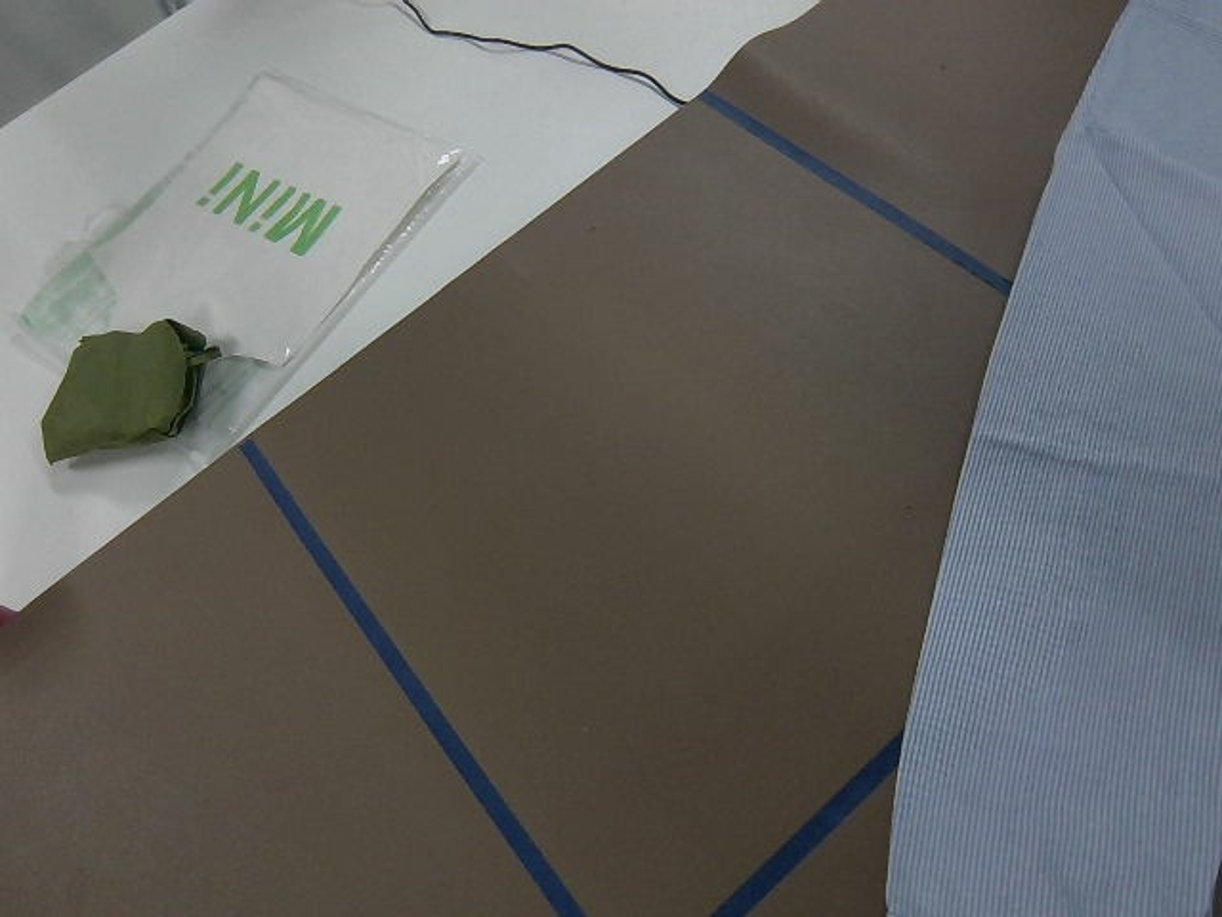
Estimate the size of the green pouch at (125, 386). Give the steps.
True size ~ 12.8 cm
Edge pixels: (50, 403), (201, 371)
Size in the image = sqrt((201 - 50)**2 + (403 - 371)**2) = 154 px
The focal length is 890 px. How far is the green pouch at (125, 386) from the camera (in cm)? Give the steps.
Distance from the camera = focal length * true size / size in the image = 890 * 12.8 / 154 = 74.0 cm
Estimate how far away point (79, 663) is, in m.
0.522
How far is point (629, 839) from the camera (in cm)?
41.9
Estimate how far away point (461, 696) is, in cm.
46.7
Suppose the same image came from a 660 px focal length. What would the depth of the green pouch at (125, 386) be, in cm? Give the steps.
Distance from the camera = focal length * true size / size in the image = 660 * 12.8 / 154 = 54.9 cm
